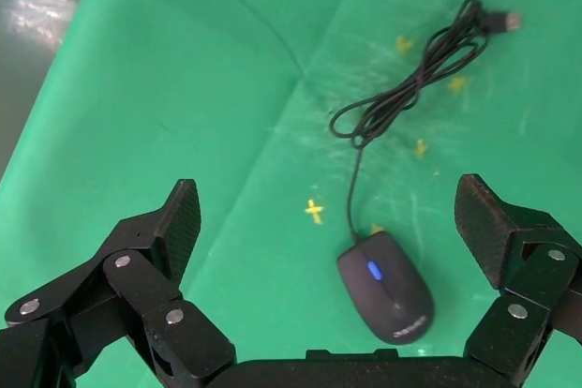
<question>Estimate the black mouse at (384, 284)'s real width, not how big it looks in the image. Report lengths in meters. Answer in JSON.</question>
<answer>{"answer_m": 0.060}</answer>
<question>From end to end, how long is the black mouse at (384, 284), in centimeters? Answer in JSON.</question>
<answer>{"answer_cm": 9.6}</answer>
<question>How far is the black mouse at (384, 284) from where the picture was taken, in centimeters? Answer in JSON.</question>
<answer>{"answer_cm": 33.6}</answer>
